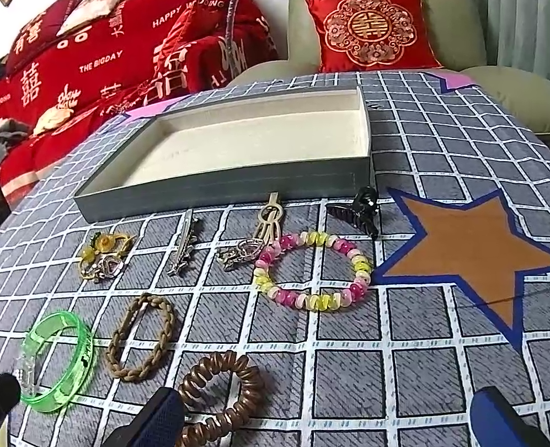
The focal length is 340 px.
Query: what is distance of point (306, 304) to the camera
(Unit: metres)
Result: The depth is 0.184 metres.
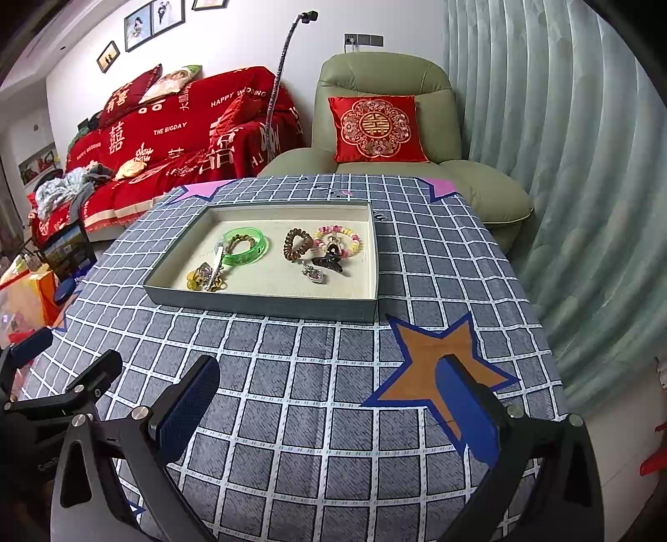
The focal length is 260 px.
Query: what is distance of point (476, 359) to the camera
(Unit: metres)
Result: The depth is 0.225 metres.
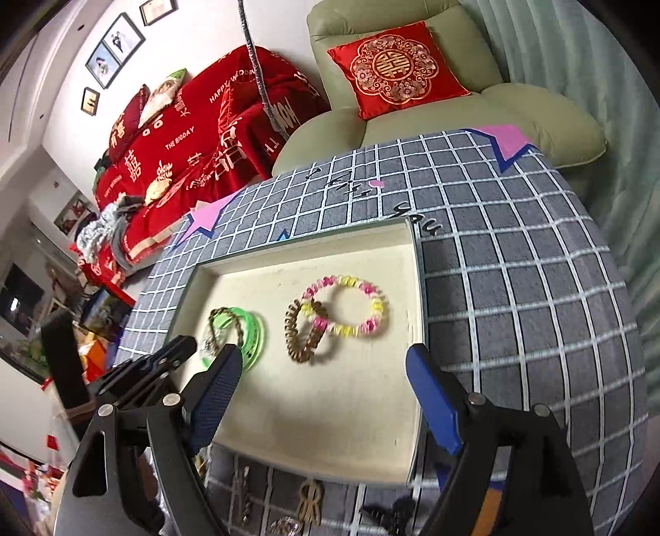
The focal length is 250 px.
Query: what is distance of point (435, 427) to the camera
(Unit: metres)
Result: The depth is 0.073 metres.
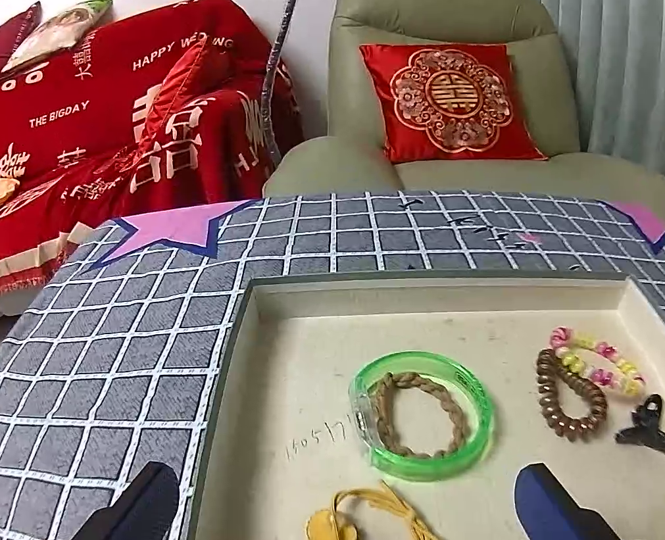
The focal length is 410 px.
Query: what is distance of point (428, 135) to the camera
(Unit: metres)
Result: The depth is 0.922 metres.
